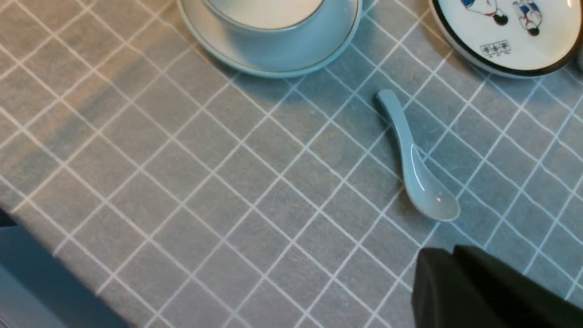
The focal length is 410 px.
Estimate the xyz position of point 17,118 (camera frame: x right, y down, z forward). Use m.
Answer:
(-0.243, -0.046, 0.357)

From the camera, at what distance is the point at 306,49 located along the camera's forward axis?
40.5cm

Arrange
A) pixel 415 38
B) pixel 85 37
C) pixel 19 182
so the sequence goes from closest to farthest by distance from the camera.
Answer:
pixel 19 182, pixel 85 37, pixel 415 38

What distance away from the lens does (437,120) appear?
0.430 metres

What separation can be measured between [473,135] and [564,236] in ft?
0.451

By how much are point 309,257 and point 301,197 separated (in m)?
0.055

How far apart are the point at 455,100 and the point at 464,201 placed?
4.25 inches

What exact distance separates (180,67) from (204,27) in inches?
1.75

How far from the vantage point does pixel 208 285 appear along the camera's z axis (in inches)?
13.94

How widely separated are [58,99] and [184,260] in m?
0.181

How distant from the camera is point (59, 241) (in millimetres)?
341

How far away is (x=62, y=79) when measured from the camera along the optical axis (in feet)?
1.217

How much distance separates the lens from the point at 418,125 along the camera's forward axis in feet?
1.395

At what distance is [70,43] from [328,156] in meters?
0.260

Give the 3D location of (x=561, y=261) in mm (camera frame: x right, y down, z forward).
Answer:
(264, 91, 419)

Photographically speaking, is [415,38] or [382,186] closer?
[382,186]

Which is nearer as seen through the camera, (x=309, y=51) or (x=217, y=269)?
(x=217, y=269)

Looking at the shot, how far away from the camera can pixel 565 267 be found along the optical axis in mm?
418

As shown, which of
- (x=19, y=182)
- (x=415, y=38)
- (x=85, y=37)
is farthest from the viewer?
(x=415, y=38)

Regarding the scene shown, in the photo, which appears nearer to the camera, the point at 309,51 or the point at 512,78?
the point at 309,51

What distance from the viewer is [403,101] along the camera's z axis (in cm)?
42.8

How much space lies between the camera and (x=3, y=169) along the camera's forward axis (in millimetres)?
346

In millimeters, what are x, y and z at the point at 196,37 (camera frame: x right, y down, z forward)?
(-95, -125, 384)
